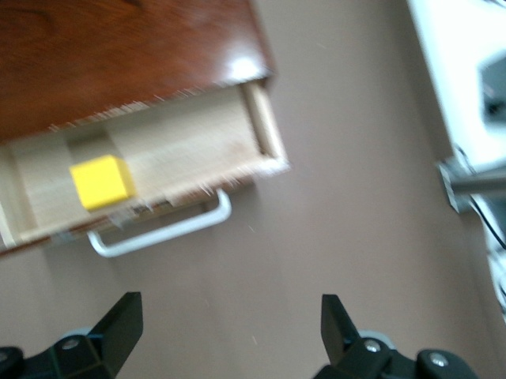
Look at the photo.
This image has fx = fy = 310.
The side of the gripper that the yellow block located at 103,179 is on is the left.
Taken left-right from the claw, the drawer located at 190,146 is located three inches to the left.
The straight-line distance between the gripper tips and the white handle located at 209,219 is eight inches.
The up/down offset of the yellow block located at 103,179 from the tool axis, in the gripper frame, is two inches up.
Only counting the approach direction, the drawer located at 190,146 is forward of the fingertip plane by ten inches.
